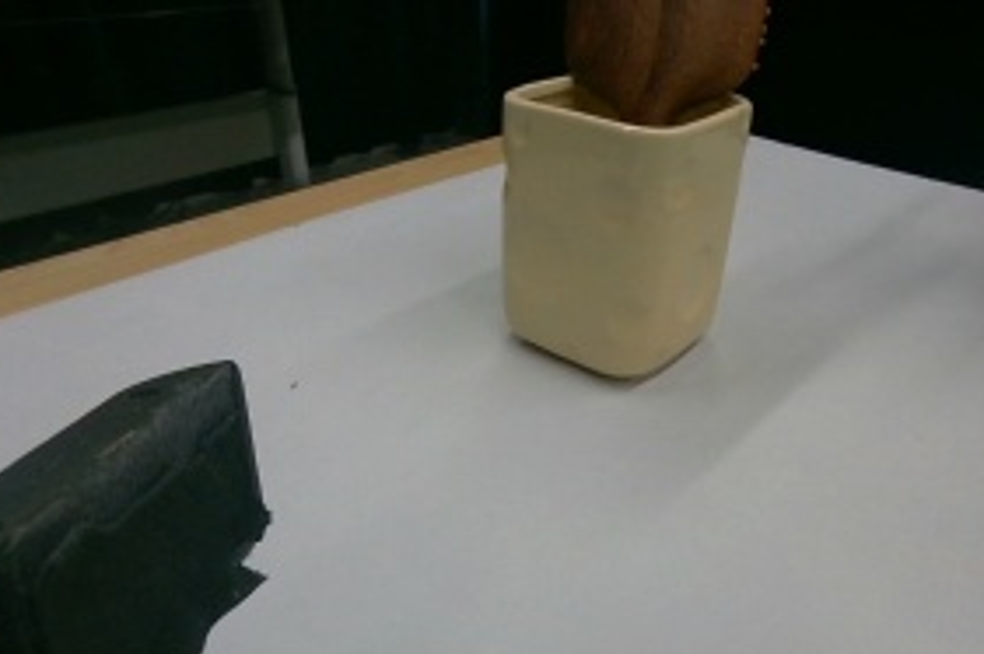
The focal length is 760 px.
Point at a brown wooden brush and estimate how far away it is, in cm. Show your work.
Pixel: (667, 50)
Edges: (569, 62), (754, 62)
Span in the image = 754 − 569 = 185 px
Physical span ≈ 7.6 cm
Depth = focal length × physical span / span in the image = 760 × 7.6 / 185 = 31.2 cm
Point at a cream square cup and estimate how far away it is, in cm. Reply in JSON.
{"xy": [621, 225], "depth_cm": 28.5}
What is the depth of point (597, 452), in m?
0.291
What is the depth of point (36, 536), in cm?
5.6
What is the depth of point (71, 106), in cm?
170.6
